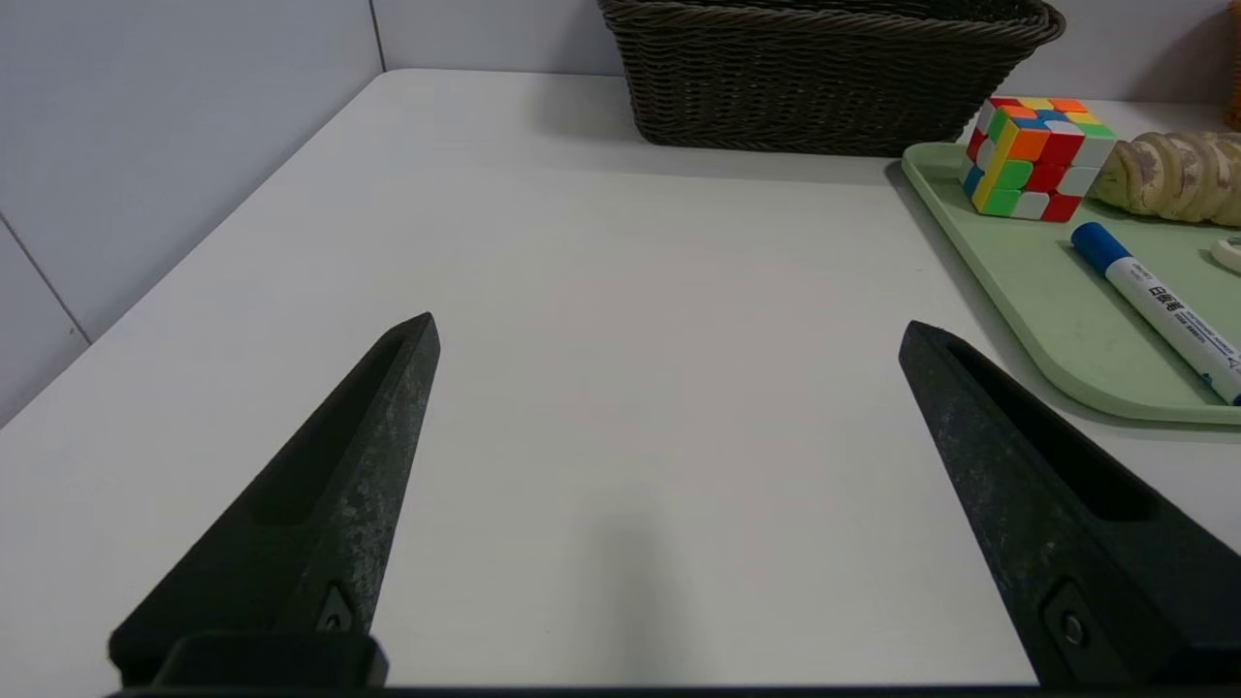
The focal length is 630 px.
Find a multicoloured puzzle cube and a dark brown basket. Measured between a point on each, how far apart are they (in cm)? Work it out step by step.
Multicoloured puzzle cube: pixel (1040, 142), depth ≈ 35.5 cm
Dark brown basket: pixel (803, 76), depth ≈ 40.8 cm
Difference across the image ≈ 13.6 cm
Depth difference = 40.8 - 35.5 = 5.3 cm
Total distance = √(difference across the image² + depth difference²) = √(13.6² + 5.3²) = 14.6 cm
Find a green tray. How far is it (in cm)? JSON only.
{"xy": [1109, 362], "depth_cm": 28.4}
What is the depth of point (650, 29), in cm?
38.4
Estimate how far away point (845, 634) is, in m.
0.188
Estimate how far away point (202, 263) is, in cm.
33.2
